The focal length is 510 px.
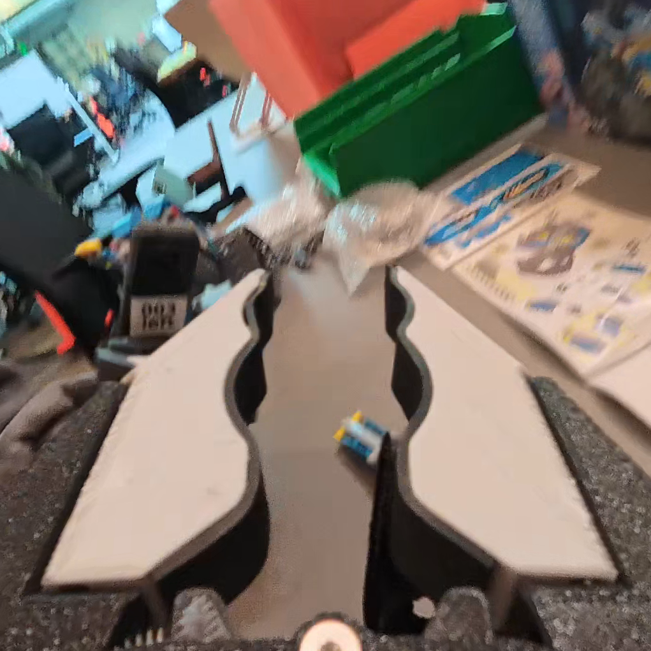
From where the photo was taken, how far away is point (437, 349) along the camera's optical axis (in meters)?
0.10

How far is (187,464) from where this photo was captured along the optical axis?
77mm

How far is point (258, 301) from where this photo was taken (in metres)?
0.12

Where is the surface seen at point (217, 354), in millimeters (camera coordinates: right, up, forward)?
(-21, -6, 100)

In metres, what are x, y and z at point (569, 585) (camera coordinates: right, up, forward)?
(0.029, -0.031, 0.061)

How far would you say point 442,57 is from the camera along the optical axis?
0.73 metres

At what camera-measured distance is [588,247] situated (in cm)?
39.4

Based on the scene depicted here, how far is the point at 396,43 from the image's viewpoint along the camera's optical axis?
2.390ft

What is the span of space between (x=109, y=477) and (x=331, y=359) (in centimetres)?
38.4

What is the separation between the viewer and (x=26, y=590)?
0.202 ft

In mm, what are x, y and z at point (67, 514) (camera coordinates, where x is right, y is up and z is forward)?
(-35, -26, 70)

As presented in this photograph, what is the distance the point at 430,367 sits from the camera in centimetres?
9.6

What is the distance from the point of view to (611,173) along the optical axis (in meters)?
0.46
